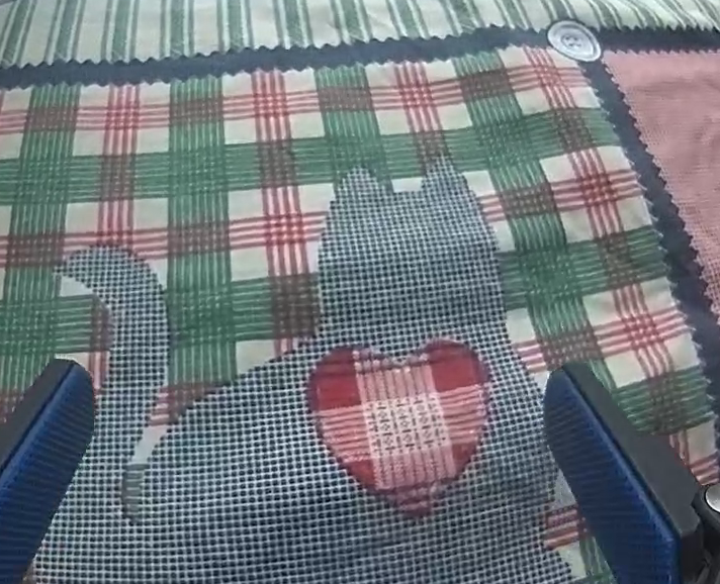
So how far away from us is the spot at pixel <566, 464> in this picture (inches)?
4.2 inches
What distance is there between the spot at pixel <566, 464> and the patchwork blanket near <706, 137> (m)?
0.161 meters
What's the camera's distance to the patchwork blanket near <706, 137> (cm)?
20.5 centimeters
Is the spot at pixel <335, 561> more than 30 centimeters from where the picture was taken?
no
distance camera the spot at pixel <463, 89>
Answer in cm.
20.3 centimeters
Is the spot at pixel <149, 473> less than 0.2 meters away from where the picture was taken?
yes
